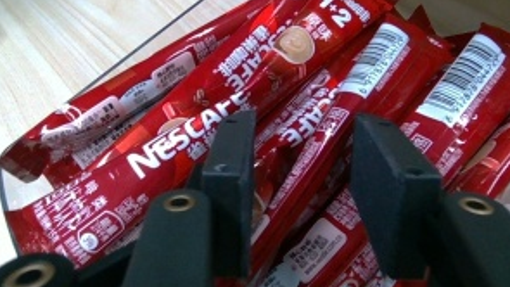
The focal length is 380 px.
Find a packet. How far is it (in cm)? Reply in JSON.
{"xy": [493, 76], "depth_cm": 11.3}
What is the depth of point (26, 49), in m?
0.227
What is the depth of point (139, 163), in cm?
10.7
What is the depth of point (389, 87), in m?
0.117
